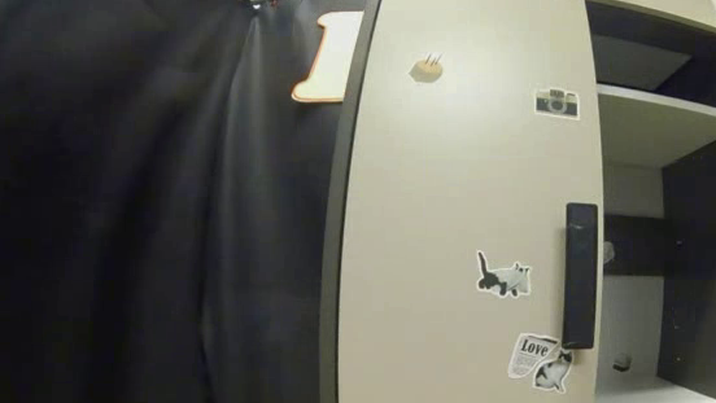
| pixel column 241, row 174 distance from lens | 89.4 centimetres. |
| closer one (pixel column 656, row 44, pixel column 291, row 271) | Pixel column 656, row 44. |
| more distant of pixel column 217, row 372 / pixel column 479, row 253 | Pixel column 217, row 372. |
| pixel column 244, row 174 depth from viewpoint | 89.2 centimetres. |
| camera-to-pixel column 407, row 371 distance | 34.2 centimetres. |
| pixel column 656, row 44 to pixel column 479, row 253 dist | 47.2 centimetres. |
